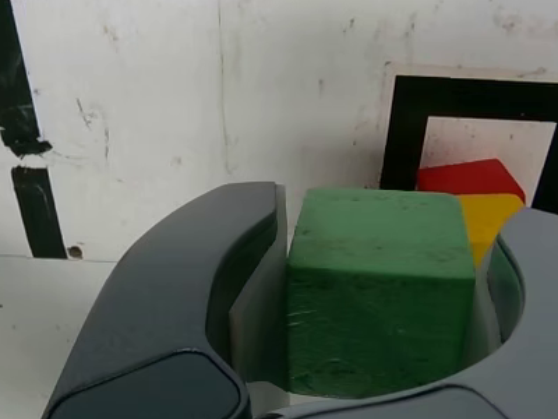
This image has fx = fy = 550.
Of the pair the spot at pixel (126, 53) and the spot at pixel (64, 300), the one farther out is the spot at pixel (64, 300).
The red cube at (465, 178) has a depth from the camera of 26.2 cm.
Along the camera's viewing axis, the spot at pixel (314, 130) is 26.8 cm out.
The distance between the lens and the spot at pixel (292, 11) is 24.4 cm.
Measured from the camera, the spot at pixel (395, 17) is 24.4 cm away.
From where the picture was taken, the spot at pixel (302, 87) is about 25.9 cm away.
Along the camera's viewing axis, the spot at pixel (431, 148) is 27.1 cm out.
